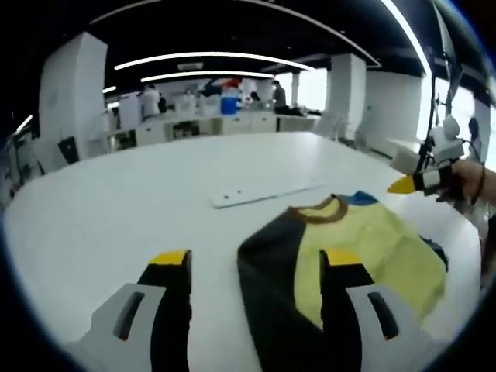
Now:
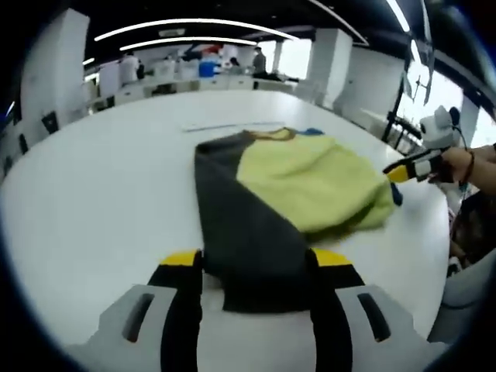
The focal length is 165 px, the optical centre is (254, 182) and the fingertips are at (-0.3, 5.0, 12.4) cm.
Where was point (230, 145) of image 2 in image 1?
[280, 239]
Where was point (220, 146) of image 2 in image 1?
[268, 242]
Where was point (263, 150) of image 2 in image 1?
[317, 243]
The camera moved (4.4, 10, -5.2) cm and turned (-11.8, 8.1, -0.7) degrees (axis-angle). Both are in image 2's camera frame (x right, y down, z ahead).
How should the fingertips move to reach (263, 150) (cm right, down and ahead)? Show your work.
Match in image 1: (317, 243)
Lens distortion: too large to triangulate
Depth by eye ≈ 28.8 cm
Right of the camera = (x - centre x) * depth / focal length = (263 - 254) * 28.8 / 165 = 1.6 cm
Down from the camera = (y - centre y) * depth / focal length = (150 - 182) * 28.8 / 165 = -5.6 cm
Offset = (right, down, depth) - fingertips = (1.6, -5.6, 28.8) - (-0.3, 5.0, 12.4) = (1.9, -10.6, 16.4) cm
Between the fingers? no
